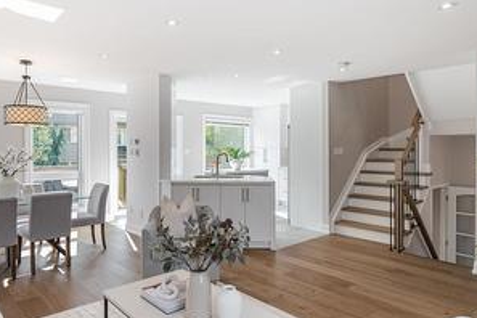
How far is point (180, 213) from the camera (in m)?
2.198
